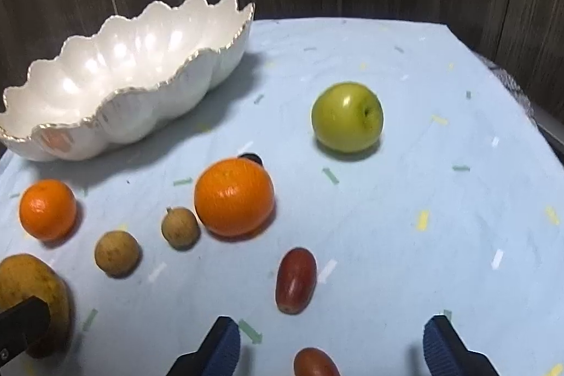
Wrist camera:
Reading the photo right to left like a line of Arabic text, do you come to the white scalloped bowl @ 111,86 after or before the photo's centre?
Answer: after
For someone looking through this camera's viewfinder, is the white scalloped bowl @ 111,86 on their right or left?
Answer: left
